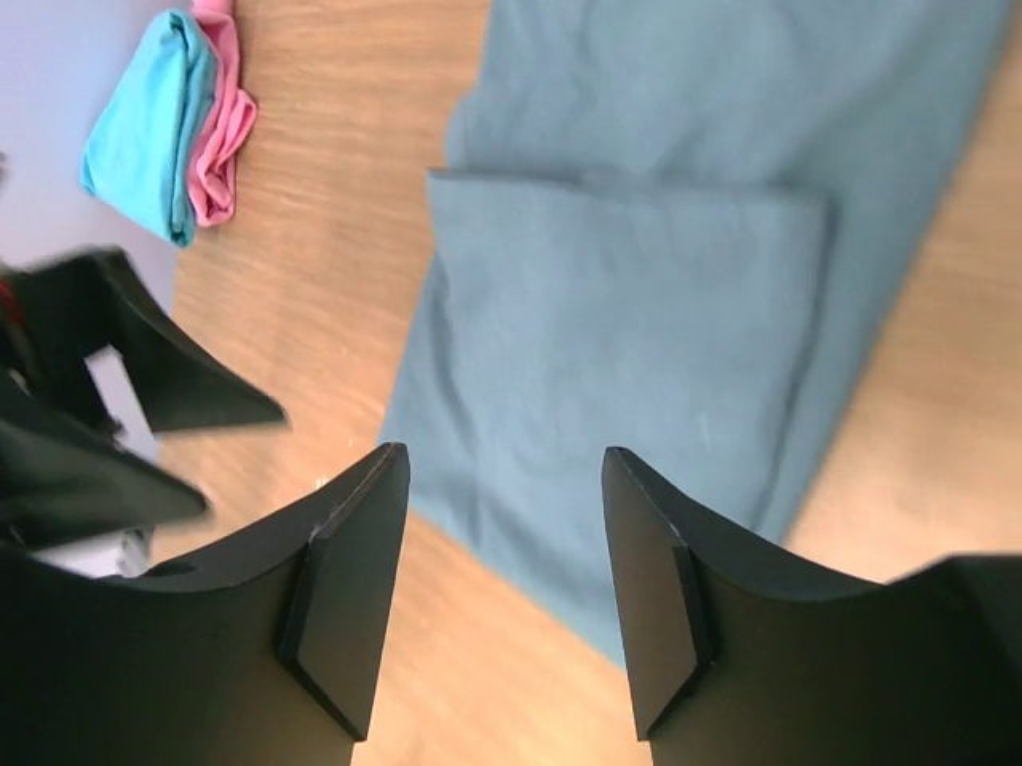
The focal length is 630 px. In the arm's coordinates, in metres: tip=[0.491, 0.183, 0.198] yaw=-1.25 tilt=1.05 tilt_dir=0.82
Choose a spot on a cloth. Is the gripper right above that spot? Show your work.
Cloth: pixel (647, 152)
Where the gripper would land: (761, 420)
Offset right in the image ≈ -0.056 m
Offset up in the image ≈ 0.136 m
Image right, in the arm's axes = (cos(yaw), sin(yaw)) = (cos(-1.25), sin(-1.25)) = (0.315, -0.949)
Image up, in the arm's axes = (-sin(yaw), cos(yaw)) = (0.949, 0.315)
Move = offset right × image right + offset up × image up = -0.056 × (0.315, -0.949) + 0.136 × (0.949, 0.315) = (0.111, 0.096) m
New position = tip + move = (0.491, 0.183) + (0.111, 0.096) = (0.602, 0.279) m
Distance to move = √(0.111² + 0.096²) = 0.147 m
Lined up (within 0.02 m)? 0.147 ≥ 0.02, so no
